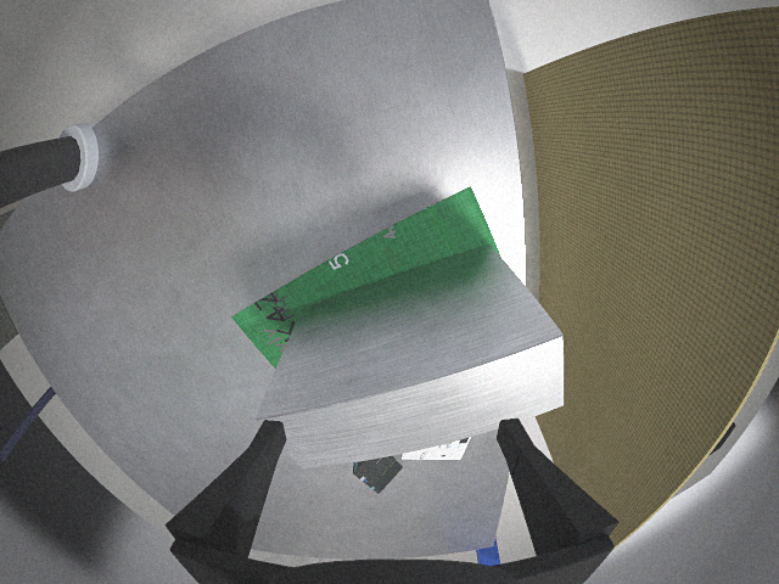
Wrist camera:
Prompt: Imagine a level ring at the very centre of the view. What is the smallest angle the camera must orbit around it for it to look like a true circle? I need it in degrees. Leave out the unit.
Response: 27

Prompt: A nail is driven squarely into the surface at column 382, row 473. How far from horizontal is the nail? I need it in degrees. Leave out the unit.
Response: 47

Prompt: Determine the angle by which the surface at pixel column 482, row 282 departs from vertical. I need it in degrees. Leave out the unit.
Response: 0

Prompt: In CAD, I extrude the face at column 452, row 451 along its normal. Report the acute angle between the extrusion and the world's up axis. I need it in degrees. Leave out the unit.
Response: 0

